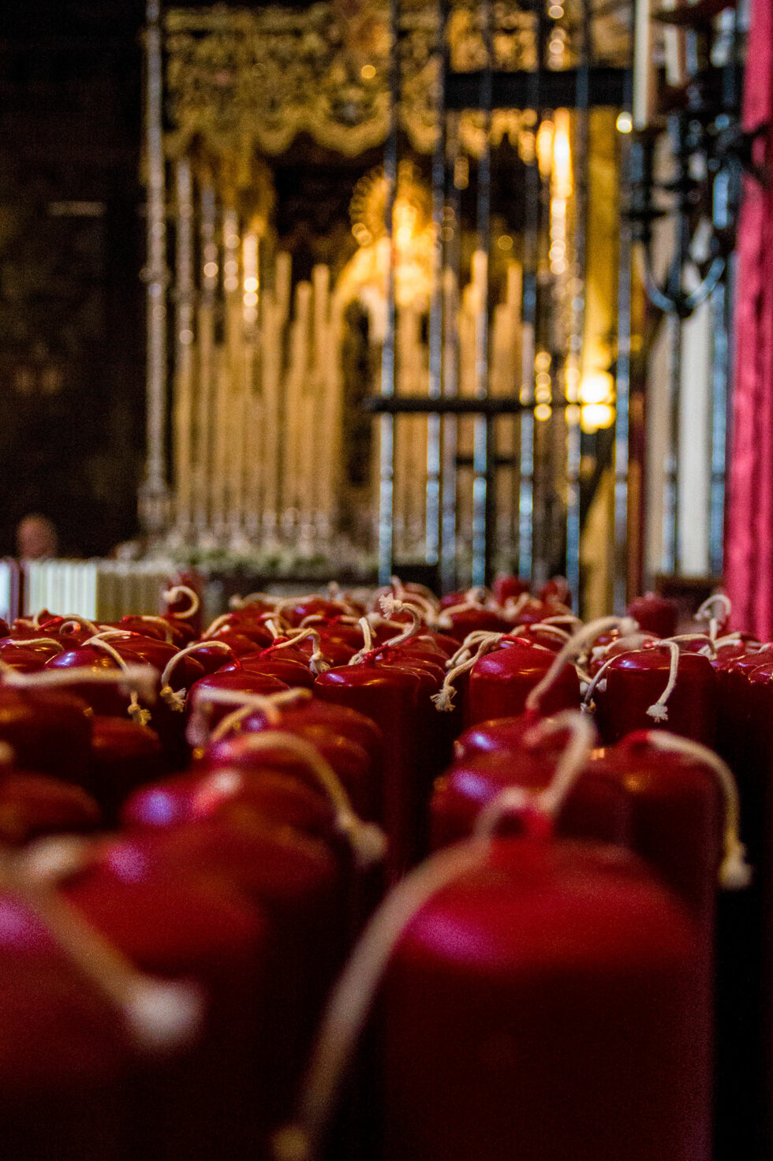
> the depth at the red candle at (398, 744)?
The camera is 99 cm from the red candle at (398, 744).
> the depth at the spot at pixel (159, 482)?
The camera is 655 cm from the spot at pixel (159, 482).
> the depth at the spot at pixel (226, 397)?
The camera is 665 cm from the spot at pixel (226, 397).
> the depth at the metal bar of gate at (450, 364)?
The camera is 498 cm from the metal bar of gate at (450, 364).
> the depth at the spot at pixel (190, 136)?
The camera is 635 cm from the spot at pixel (190, 136).
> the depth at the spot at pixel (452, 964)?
The camera is 67 cm from the spot at pixel (452, 964).
